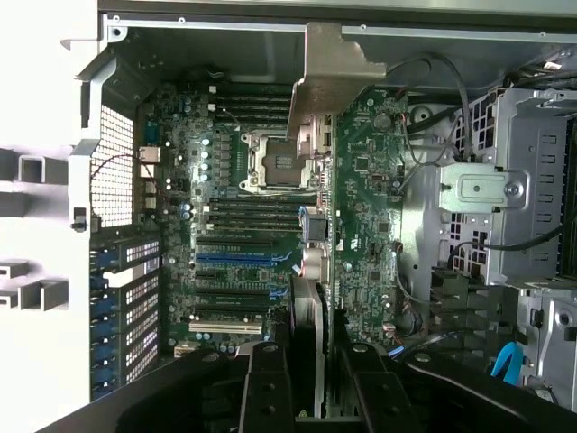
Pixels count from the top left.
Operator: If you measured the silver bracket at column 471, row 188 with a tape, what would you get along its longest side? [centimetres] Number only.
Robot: 8.6
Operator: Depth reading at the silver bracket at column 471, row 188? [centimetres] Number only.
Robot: 34.1
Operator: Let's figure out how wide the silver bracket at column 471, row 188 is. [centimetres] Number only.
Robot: 4.7
